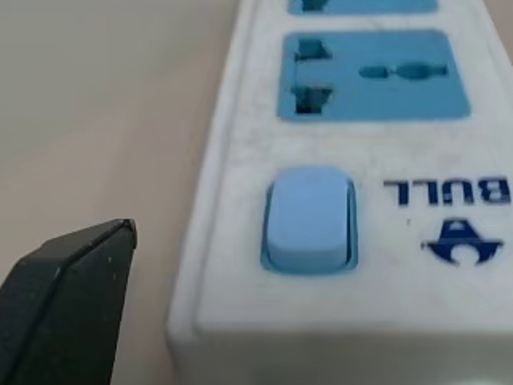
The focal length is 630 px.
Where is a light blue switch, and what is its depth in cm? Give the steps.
Location: (310, 205)
Opposite edges: (267, 220), (353, 220)
Size in the image = 353 − 267 = 86 px
Physical size ≈ 1.1 cm
Depth = focal length × physical size / size in the image = 630 × 1.1 / 86 = 8.1 cm
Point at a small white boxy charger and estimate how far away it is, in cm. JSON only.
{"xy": [393, 297], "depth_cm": 7.5}
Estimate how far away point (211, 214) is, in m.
0.089
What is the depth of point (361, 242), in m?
0.082
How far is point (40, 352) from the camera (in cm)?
6.6
